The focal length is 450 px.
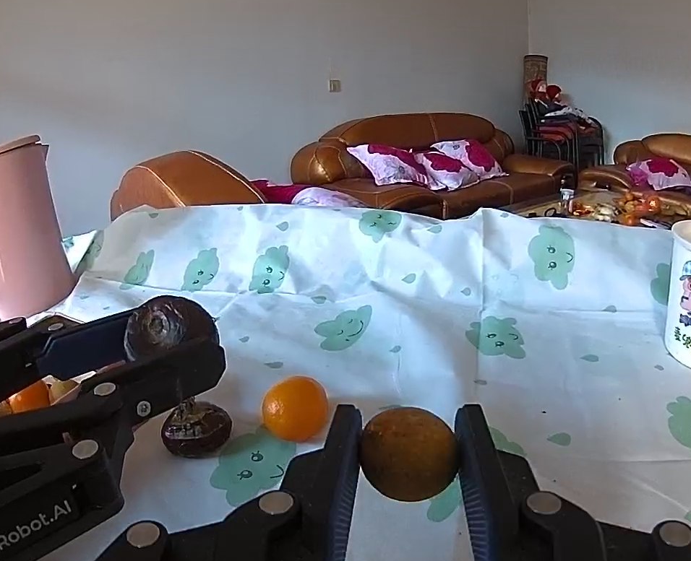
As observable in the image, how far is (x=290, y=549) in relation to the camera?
6.9cm

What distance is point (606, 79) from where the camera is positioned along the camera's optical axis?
345.3 cm

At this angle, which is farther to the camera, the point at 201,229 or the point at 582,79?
the point at 582,79

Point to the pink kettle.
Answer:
(6,233)

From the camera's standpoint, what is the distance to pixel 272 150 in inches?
109.58

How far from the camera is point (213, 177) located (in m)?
1.440

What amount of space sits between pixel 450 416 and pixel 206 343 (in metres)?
0.147

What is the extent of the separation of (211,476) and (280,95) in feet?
9.313

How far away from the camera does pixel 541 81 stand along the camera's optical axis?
3864 millimetres

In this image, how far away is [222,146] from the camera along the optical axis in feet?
8.462

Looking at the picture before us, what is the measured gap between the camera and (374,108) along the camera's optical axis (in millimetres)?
3153

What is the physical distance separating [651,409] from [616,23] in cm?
456.8

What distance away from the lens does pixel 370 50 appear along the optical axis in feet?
9.842

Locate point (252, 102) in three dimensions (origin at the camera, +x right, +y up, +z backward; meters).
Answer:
(-0.610, 1.125, -2.617)

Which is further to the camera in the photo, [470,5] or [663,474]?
[470,5]

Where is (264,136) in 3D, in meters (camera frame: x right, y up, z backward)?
(-0.537, 0.924, -2.720)

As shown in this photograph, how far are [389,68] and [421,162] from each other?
3.283ft

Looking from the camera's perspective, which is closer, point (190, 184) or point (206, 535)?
point (206, 535)

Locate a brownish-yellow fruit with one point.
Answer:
(408,453)
